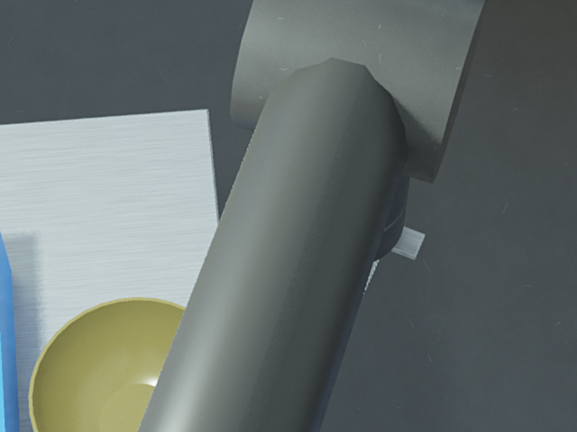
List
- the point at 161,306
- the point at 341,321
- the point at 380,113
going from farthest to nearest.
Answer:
the point at 161,306 > the point at 380,113 > the point at 341,321

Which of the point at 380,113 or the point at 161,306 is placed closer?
the point at 380,113

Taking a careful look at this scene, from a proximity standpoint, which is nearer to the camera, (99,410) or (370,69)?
(370,69)

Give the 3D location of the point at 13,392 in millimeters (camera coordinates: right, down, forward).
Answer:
(-236, 152, 1433)

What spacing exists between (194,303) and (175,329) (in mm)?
722

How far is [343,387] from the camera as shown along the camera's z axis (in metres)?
2.421

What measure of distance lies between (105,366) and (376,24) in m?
0.734

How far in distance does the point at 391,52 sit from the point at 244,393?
195mm

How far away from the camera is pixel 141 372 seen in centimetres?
147.6

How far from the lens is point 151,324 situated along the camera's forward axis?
1.460 m

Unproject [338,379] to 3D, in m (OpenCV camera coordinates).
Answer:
(0.073, 0.238, 2.426)

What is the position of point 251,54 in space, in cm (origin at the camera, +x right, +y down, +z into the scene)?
(-1.8, -7.9, 80.8)

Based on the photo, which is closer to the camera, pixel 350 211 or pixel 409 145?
pixel 350 211

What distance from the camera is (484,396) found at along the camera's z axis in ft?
7.940

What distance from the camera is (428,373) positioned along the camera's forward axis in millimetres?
2434

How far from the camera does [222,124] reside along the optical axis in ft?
8.589

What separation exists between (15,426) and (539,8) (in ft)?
5.097

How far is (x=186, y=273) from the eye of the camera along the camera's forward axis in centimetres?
152.9

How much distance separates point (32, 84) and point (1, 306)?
1.290 m

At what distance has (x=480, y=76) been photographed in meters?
2.671

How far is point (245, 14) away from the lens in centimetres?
271.4

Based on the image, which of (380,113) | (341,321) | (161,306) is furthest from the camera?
(161,306)

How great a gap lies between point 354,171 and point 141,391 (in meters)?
0.739
